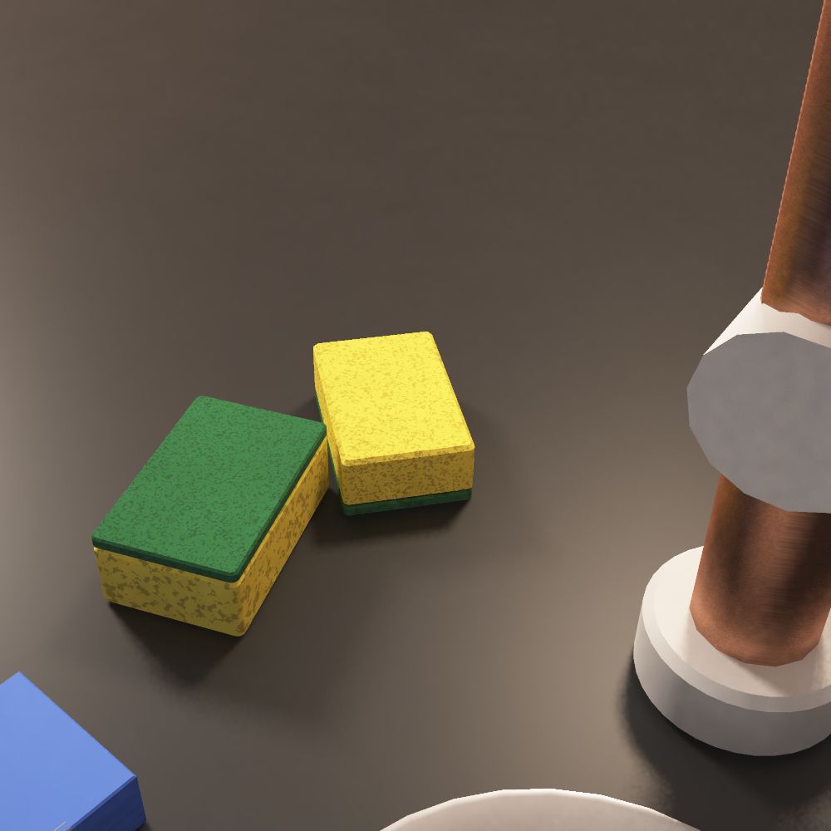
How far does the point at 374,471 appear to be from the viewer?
552 mm

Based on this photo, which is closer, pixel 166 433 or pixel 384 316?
pixel 166 433

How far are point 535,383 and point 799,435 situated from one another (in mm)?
280

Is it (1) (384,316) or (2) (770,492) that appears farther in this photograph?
(1) (384,316)

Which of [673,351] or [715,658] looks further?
[673,351]

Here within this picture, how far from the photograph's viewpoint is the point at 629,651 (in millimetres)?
507

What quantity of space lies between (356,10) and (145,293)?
47.0cm

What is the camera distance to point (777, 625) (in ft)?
1.45

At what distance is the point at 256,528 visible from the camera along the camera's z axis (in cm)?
50.4

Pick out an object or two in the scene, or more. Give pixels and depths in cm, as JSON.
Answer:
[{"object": "sponge", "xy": [392, 424], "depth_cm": 56.7}]

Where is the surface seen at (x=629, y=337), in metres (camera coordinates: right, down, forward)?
(0.122, -0.044, 0.684)

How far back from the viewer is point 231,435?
55.0 centimetres

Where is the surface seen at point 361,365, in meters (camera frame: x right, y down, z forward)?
(-0.027, -0.025, 0.603)

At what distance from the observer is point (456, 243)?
76.1cm

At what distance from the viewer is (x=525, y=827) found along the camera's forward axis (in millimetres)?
424

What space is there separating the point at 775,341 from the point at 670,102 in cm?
61.2

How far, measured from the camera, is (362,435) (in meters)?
0.56

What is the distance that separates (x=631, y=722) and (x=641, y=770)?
0.073 feet
